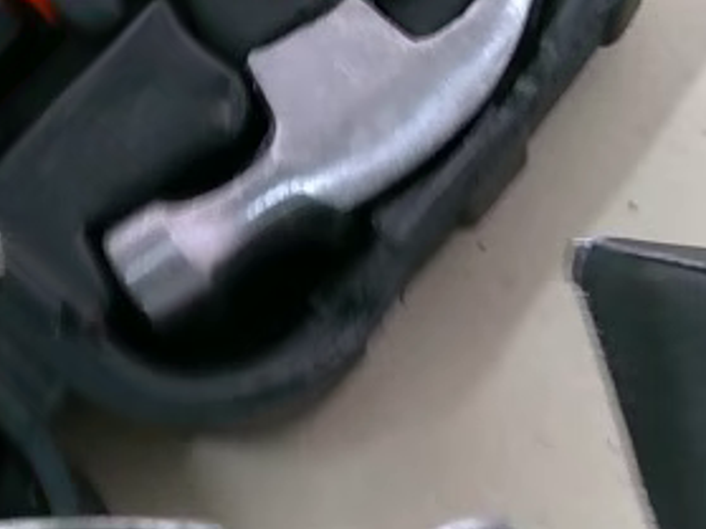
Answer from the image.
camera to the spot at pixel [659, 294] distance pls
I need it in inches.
3.7
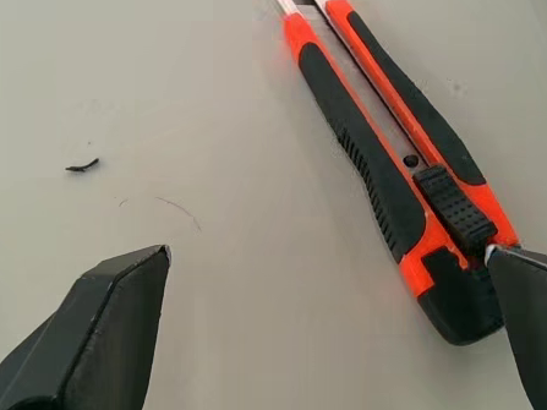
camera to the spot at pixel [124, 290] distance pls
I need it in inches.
3.0
